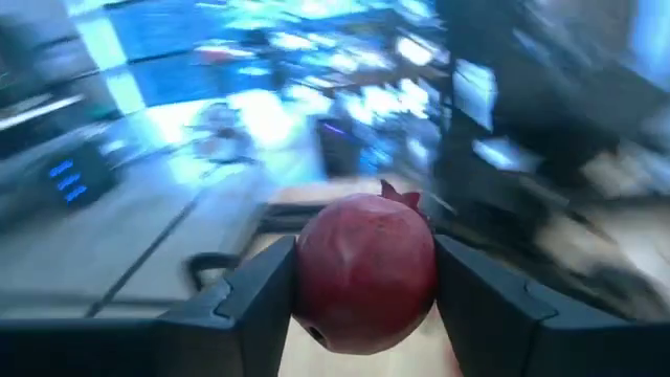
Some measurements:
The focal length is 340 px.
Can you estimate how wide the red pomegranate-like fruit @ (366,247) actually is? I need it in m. 0.039 m, roughly.
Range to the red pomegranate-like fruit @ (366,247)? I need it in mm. I'd estimate 92 mm.
